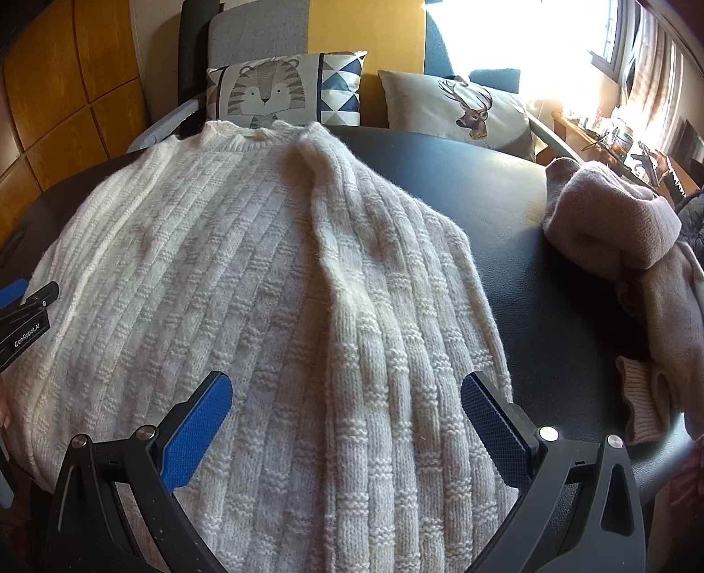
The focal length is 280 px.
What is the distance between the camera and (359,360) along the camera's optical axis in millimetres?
137

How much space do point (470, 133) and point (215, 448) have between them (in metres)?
0.870

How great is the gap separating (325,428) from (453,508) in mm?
84

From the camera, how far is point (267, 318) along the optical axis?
170mm

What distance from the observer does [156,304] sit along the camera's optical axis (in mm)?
175

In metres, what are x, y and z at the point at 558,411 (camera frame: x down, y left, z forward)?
(0.088, -0.151, 0.143)

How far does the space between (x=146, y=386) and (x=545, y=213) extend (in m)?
0.425

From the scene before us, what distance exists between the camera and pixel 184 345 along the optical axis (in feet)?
0.508

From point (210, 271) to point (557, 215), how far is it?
1.071ft

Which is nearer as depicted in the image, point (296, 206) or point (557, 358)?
point (557, 358)

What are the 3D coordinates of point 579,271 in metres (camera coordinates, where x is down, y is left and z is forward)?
(-0.019, -0.256, 0.233)

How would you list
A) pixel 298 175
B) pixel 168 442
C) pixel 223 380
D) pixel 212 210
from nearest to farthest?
1. pixel 168 442
2. pixel 223 380
3. pixel 212 210
4. pixel 298 175

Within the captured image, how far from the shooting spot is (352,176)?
24.5 cm

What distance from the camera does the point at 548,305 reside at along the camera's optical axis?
20.1 cm

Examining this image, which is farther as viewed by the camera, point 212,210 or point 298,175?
point 298,175

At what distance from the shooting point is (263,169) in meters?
0.283

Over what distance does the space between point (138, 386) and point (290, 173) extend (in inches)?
9.73

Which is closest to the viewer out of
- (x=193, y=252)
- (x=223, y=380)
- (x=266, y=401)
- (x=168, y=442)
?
(x=168, y=442)

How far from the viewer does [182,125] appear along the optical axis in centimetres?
71.8

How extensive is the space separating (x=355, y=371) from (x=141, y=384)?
0.142 m

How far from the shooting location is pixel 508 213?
0.918ft

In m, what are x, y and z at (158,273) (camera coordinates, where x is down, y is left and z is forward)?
(-0.013, 0.165, 0.194)
